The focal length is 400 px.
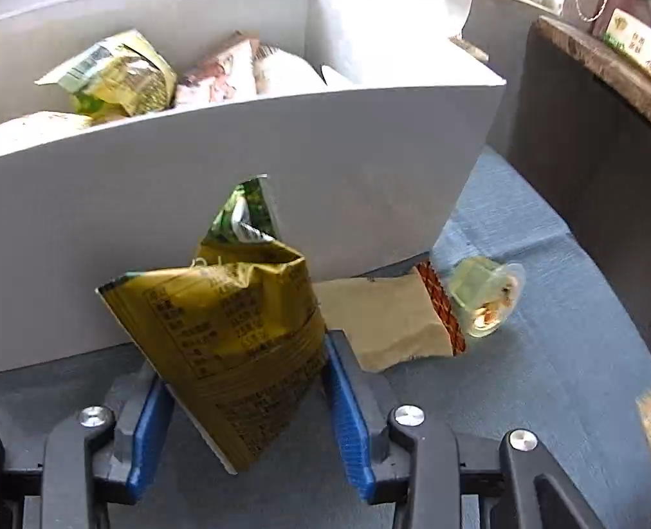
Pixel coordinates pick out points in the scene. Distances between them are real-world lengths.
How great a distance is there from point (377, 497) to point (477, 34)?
1.888 ft

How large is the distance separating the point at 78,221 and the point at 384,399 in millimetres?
105

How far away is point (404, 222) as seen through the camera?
0.206m

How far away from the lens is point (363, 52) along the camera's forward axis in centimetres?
24.7

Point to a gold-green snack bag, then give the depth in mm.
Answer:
[233, 340], 89 mm

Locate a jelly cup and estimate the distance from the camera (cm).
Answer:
[484, 295], 20.5 cm

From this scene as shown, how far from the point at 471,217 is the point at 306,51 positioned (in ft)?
0.634

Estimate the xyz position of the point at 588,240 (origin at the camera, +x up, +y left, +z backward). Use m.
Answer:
(0.059, -0.862, -1.071)

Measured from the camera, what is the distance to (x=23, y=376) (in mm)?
148

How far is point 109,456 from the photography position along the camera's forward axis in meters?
0.064

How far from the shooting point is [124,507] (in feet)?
0.420

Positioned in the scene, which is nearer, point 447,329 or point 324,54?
point 447,329

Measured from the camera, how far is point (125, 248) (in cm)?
12.8

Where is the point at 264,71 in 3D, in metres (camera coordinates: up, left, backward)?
(0.130, 0.038, -0.242)

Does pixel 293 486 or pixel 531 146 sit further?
pixel 531 146

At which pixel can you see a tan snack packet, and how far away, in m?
(394, 320), 0.199 m

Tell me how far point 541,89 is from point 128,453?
78.4 centimetres

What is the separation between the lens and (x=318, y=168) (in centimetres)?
14.5

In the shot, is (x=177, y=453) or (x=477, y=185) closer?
(x=177, y=453)

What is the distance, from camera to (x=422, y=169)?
17.8 cm

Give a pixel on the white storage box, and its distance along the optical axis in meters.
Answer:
[143, 204], 0.117 meters
